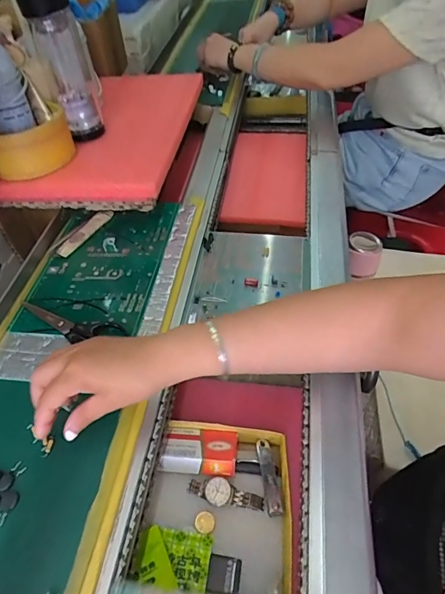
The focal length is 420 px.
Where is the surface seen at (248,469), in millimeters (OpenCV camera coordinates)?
(27, 186, 454)

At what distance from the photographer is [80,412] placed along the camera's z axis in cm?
35.2

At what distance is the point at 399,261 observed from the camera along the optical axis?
84.8 cm

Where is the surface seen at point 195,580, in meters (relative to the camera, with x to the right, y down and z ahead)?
(-0.024, 0.255, 0.379)

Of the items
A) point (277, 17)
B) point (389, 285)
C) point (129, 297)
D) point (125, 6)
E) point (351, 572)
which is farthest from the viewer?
point (125, 6)

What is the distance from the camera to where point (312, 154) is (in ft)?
2.33

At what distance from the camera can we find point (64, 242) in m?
0.56

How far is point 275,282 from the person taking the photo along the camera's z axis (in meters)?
0.52

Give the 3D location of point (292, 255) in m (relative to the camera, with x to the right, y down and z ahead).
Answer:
(0.092, -0.056, 0.552)

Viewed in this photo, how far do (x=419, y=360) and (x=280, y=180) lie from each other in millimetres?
638

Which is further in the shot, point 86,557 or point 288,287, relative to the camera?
point 288,287

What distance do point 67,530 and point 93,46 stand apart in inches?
31.44

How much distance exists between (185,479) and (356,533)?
18.1 centimetres

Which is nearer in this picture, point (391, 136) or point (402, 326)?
point (402, 326)

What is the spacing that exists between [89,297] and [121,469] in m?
0.21

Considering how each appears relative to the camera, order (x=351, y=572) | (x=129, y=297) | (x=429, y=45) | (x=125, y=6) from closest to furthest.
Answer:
(x=351, y=572) → (x=129, y=297) → (x=429, y=45) → (x=125, y=6)

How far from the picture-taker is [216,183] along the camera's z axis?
0.67 m

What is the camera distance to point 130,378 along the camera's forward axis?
13.51 inches

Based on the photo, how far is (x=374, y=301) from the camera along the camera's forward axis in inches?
13.81

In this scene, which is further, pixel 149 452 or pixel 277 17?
pixel 277 17

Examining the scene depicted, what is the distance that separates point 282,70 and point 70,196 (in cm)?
48.7

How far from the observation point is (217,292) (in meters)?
0.52

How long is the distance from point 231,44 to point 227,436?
76.5 cm
